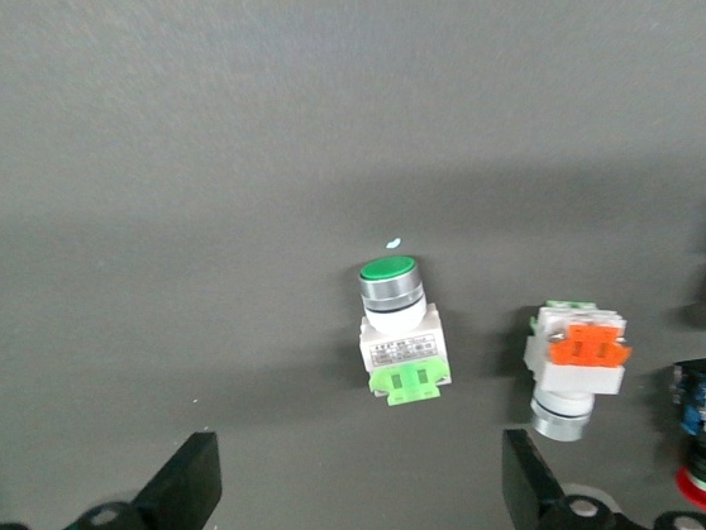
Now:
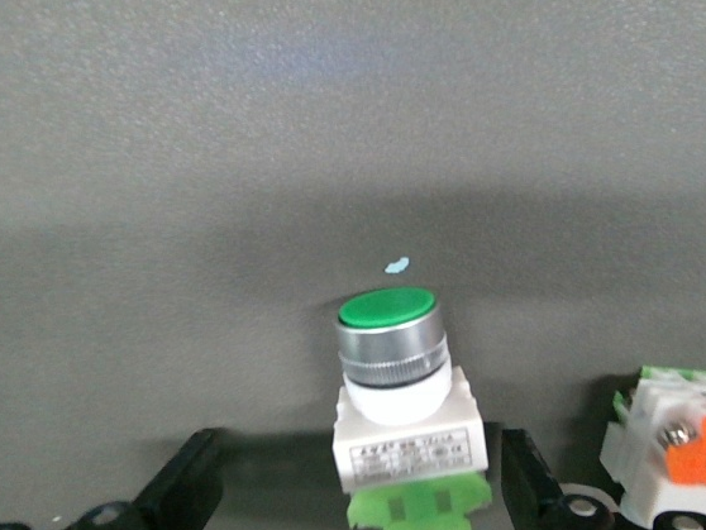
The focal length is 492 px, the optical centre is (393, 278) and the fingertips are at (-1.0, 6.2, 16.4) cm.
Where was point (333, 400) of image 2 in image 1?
[358, 323]
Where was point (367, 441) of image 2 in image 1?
[378, 342]
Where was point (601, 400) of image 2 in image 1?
[522, 322]
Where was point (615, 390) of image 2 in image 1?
[531, 315]
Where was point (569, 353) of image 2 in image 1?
[501, 293]
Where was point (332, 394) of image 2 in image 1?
[358, 320]
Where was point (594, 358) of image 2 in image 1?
[517, 296]
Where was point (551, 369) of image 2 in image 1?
[489, 304]
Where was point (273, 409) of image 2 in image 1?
[323, 330]
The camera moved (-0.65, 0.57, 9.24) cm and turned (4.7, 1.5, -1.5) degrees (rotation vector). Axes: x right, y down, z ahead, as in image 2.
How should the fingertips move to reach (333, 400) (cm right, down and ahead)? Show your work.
In image 1: (358, 323)
Lens distortion: small
Without the rotation = (358, 323) rotated by (-4.7, -1.5, 1.5) degrees = (343, 363)
Disparity in y = 363 - 400 = -37 px
Pixels from centre = 363 - 278 = 85 px
Depth = (focal length * move down - pixels from centre * move ahead) / disparity = (492 * 0.57 - 85 * 9.24) / (-37) = (280.44 - 785.4) / (-37) = -504.96 / (-37) = 13.6 cm
Right of the camera = (x - centre x) * depth / focal length = (333 - 393) * 13.6 / 492 = -1.7 cm
Down from the camera = (y - centre y) * depth / focal length = (400 - 278) * 13.6 / 492 = 3.4 cm
From the fingertips = (right, down, depth) - fingertips = (-1.7, 3.4, 13.6) - (-1.0, 6.2, 16.4) = (-0.7, -2.8, -2.8) cm
Is that point where the fingertips would close? no
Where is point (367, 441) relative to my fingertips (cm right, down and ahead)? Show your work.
In image 1: (378, 342)
Lens distortion: small
Without the rotation = (378, 342) rotated by (-4.7, -1.5, 1.5) degrees = (363, 383)
Disparity in y = 383 - 441 = -58 px
Pixels from centre = 383 - 278 = 105 px
Depth = (focal length * move down - pixels from centre * move ahead) / disparity = (492 * 0.57 - 105 * 9.24) / (-58) = (280.44 - 970.2) / (-58) = -689.76 / (-58) = 11.9 cm
Right of the camera = (x - centre x) * depth / focal length = (367 - 393) * 11.9 / 492 = -0.6 cm
Down from the camera = (y - centre y) * depth / focal length = (441 - 278) * 11.9 / 492 = 3.9 cm
From the fingertips = (right, down, depth) - fingertips = (-0.6, 3.9, 11.9) - (-1.0, 6.2, 16.4) = (0.4, -2.3, -4.5) cm
Is that point where the fingertips would close? no
